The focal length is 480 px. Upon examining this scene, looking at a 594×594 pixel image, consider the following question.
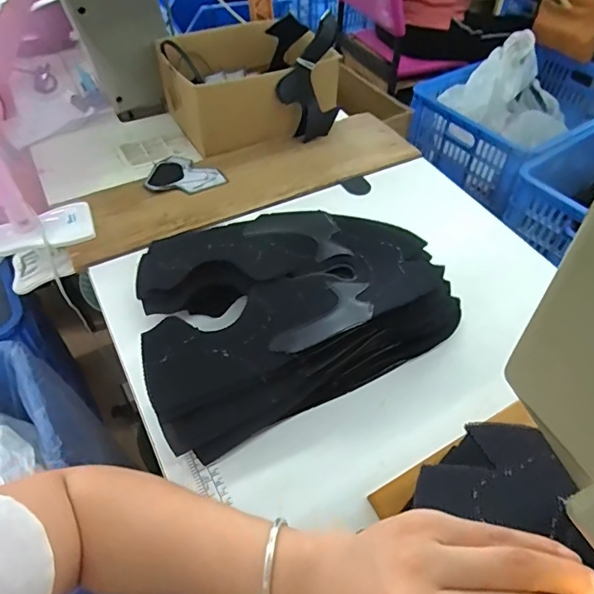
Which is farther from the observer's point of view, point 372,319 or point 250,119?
point 250,119

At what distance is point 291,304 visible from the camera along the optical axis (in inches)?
19.21

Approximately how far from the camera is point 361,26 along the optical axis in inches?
83.22

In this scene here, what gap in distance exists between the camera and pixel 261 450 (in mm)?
471

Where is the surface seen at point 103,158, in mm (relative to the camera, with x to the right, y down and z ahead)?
(-343, -246, 845)

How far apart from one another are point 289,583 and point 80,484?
0.178m

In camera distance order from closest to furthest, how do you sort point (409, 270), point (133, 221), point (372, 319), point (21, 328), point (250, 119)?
point (372, 319) < point (409, 270) < point (133, 221) < point (250, 119) < point (21, 328)

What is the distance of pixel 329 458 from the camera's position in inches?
18.65

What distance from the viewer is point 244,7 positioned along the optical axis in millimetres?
978

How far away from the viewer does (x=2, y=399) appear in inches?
33.83

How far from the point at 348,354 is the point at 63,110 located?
799mm

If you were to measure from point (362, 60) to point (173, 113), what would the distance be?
130.5cm

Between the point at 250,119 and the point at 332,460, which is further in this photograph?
the point at 250,119

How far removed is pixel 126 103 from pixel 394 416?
771 mm

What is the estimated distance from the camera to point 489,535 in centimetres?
22.5

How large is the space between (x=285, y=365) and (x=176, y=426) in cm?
11.7

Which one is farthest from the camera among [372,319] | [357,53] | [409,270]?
[357,53]

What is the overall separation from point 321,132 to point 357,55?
4.381ft

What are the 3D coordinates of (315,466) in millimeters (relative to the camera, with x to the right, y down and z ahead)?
(18, 167, 469)

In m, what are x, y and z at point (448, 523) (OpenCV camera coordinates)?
(0.074, 0.110, 0.232)

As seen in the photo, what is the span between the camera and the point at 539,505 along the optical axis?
0.251 meters

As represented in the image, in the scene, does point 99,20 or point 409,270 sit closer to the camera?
point 409,270

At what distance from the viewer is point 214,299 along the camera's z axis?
21.90 inches
